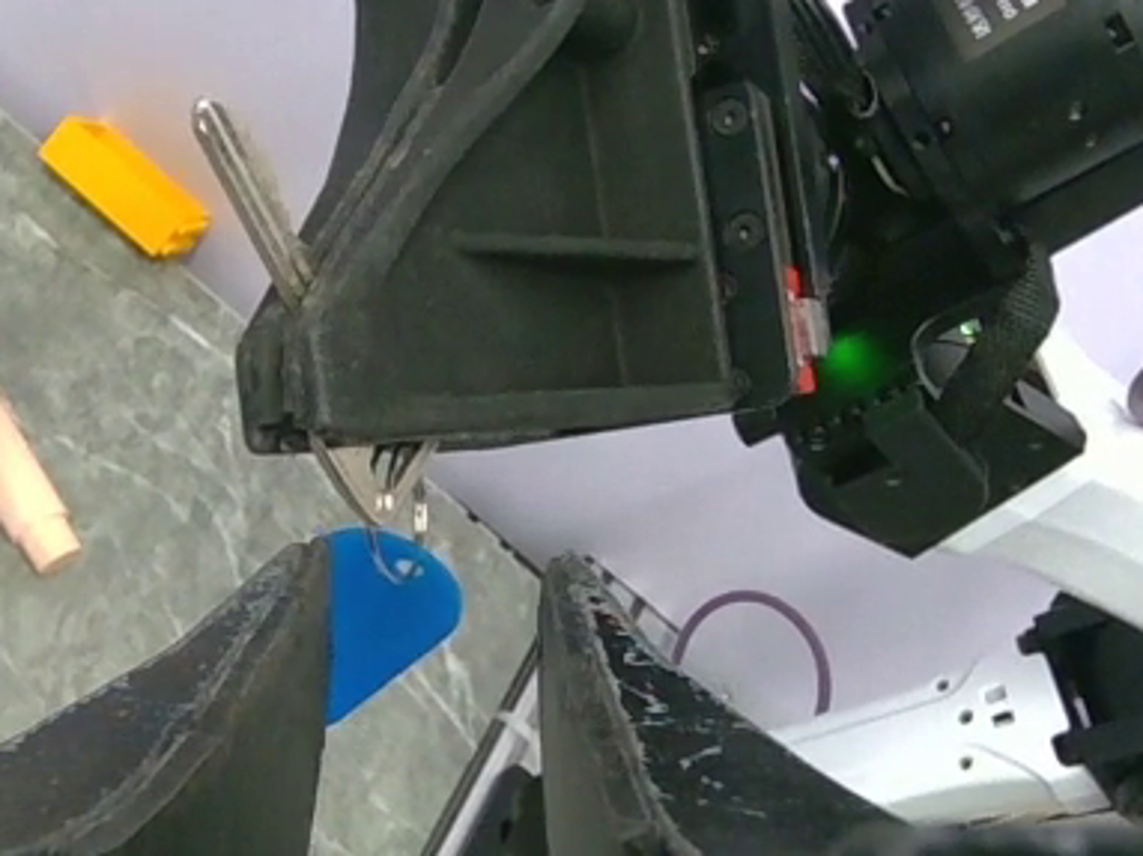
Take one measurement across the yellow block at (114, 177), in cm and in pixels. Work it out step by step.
Actual span ≈ 10.8 cm
Edges: (60, 129), (192, 245)
Span in the image = √((192 - 60)² + (245 - 129)²) = 176 px
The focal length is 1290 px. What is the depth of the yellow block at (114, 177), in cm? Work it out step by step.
Distance from the camera = focal length × actual span / span in the image = 1290 × 10.8 / 176 = 79.2 cm
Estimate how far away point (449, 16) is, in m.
0.193
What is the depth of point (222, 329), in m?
0.837
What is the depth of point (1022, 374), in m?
0.330
